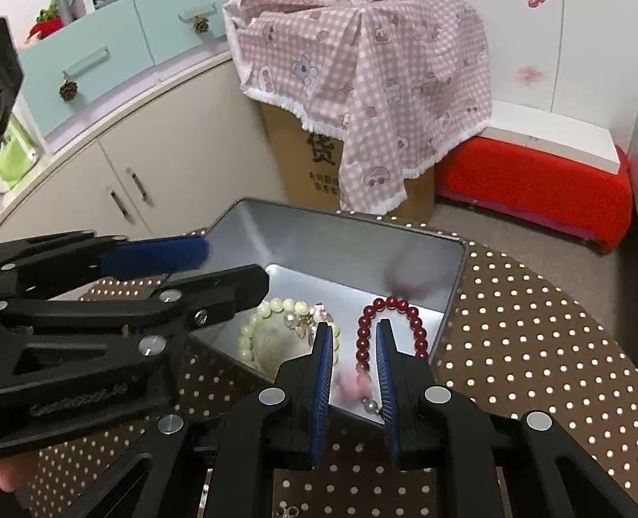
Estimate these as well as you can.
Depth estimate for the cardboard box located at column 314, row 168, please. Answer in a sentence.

It's roughly 1023 millimeters from the lens.

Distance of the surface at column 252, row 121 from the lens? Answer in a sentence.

Its depth is about 977 millimeters.

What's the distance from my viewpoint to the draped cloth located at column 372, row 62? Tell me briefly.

Roughly 611 millimeters.

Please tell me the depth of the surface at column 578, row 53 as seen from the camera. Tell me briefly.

Close to 756 millimeters.

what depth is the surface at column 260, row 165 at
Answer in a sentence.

I'd say 1083 millimeters.

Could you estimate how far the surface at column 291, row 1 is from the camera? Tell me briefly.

779 millimeters from the camera.

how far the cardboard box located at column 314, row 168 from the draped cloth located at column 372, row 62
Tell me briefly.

Roughly 452 millimeters.

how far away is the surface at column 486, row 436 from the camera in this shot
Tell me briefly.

58 millimeters, roughly.

